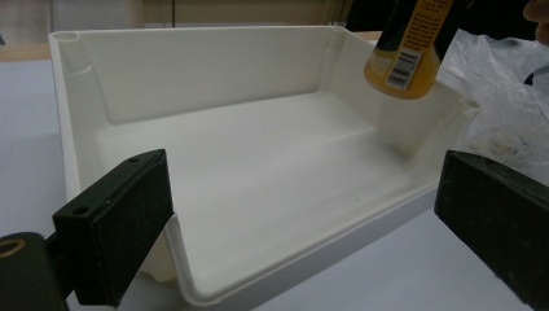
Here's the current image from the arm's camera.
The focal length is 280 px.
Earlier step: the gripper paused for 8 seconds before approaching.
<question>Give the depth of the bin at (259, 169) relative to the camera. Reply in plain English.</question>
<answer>It's roughly 0.251 meters from the lens.</answer>
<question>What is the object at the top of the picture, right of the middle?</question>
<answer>It's a yellow and black cylindrical container with a barcode on its label.</answer>
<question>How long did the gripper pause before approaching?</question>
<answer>It paused for 8 seconds.</answer>
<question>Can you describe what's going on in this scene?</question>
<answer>An empty white plastic tray sits on a pale surface, with a yellow and black cylindrical container above its far right side. Two dark gripper fingers reach in from the left and right edges. Crumpled clear plastic lies on the right, and part of a hand shows in the top right corner.</answer>
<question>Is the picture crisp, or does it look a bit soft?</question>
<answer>A bit soft and grainy.</answer>
